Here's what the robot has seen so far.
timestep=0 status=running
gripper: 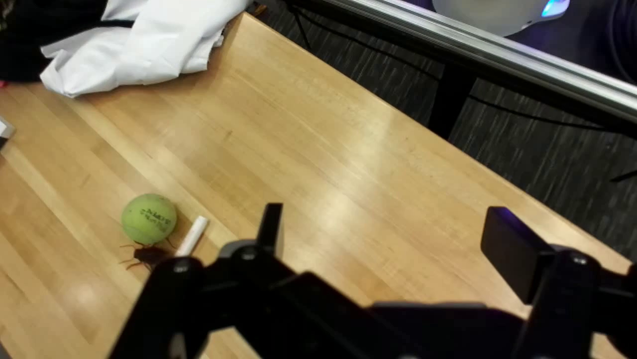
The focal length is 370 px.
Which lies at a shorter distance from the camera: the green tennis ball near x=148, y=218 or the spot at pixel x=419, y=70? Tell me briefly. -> It's the green tennis ball near x=148, y=218.
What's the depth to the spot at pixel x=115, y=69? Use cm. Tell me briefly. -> 53.3 cm from the camera.
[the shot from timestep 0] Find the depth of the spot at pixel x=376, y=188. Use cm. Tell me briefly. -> That's 45.5 cm.
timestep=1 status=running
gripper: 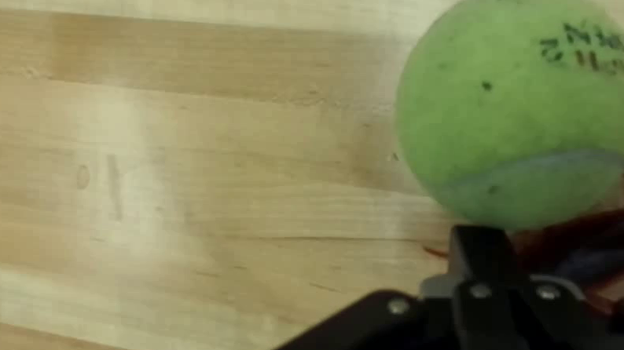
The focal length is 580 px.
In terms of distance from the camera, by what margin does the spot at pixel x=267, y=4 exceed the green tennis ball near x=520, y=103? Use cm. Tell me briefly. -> The gap is 8.9 cm.
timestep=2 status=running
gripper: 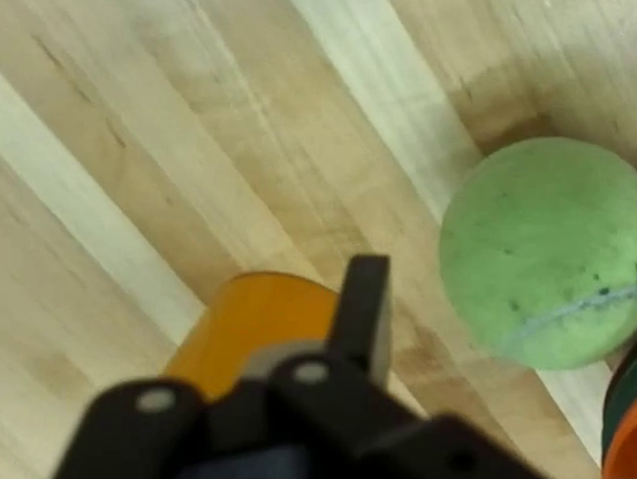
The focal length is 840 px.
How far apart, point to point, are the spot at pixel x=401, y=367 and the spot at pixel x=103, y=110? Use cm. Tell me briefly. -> They're about 14.0 cm apart.
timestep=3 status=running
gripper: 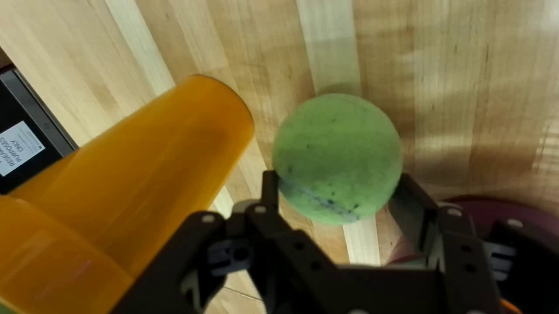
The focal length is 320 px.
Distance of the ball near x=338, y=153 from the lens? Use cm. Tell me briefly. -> About 13.1 cm from the camera.
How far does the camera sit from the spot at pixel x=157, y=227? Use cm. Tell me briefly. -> The camera is 14.2 cm from the spot at pixel x=157, y=227.
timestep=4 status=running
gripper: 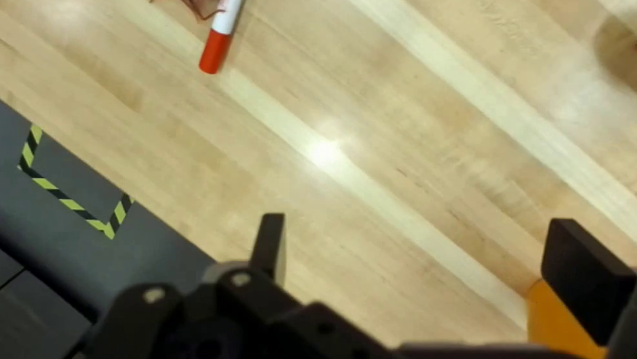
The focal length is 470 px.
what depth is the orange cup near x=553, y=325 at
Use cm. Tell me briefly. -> Estimated at 36.6 cm.
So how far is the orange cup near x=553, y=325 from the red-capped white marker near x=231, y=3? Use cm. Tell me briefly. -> 35.4 cm or so.
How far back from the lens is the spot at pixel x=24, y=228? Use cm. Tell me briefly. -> I'd say 209.7 cm.
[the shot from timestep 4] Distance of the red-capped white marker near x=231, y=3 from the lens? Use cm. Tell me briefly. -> 36.6 cm, roughly.
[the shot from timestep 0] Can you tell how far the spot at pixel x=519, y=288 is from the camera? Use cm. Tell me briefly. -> The spot at pixel x=519, y=288 sits about 13.2 cm away.
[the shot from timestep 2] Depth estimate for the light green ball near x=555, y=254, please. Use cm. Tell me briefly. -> It's roughly 20.8 cm from the lens.
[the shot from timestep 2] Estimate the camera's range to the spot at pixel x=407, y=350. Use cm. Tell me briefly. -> Close to 31.9 cm.
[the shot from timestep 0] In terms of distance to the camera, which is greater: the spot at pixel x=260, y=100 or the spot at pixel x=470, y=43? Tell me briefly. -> The spot at pixel x=260, y=100 is further away.
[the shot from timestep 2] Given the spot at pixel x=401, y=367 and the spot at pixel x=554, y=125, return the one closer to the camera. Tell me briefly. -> The spot at pixel x=554, y=125, by the look of it.
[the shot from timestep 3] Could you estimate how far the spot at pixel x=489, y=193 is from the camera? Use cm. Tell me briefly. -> Somewhere near 17.3 cm.
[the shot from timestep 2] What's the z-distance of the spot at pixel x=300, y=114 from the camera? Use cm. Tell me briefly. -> About 26.7 cm from the camera.
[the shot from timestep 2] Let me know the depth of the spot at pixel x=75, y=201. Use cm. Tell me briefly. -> Approximately 32.1 cm.
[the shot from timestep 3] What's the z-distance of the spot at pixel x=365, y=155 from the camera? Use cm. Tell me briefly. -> 13.0 cm from the camera.
